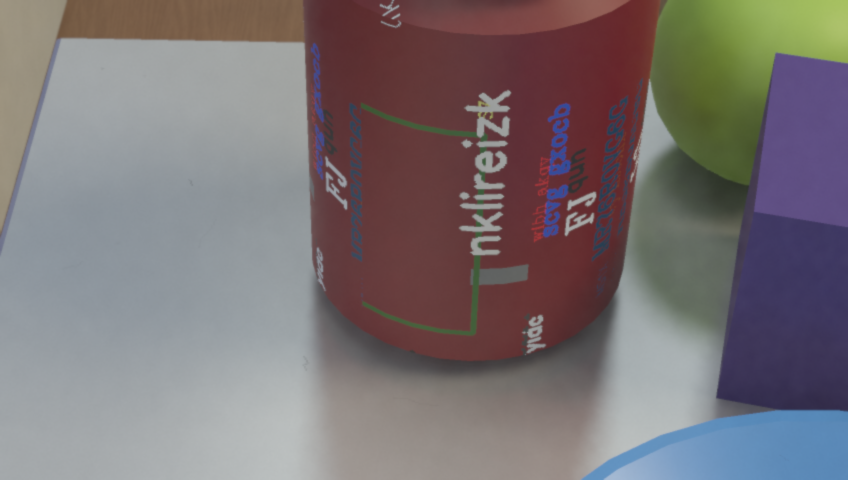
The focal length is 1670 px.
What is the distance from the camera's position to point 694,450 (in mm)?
345

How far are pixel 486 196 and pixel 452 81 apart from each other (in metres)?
0.031

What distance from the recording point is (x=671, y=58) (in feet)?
1.363

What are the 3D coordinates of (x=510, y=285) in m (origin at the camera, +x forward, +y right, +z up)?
(0.368, 0.019, -0.010)

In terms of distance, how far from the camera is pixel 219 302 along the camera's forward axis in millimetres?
404

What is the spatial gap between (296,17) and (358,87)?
1539mm

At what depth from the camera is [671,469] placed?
1.124 feet

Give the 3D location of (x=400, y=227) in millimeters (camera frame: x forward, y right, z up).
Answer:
(360, -5, 3)

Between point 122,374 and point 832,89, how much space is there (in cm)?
17.5

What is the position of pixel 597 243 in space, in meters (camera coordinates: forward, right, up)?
(0.374, 0.039, -0.001)

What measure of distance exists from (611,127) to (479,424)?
2.95 inches

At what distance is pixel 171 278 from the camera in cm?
41.0

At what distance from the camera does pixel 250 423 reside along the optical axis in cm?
37.6

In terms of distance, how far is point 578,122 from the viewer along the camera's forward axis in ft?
1.124

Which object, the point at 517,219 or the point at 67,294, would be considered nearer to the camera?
the point at 517,219

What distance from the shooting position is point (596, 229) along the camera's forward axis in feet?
1.215

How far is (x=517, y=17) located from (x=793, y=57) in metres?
0.092

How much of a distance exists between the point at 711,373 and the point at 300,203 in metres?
0.115

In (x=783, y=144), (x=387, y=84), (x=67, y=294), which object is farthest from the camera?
(x=67, y=294)

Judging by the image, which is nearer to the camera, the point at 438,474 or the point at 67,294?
the point at 438,474

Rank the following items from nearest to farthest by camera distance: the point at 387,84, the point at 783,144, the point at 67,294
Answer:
the point at 387,84 → the point at 783,144 → the point at 67,294

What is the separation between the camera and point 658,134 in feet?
1.492
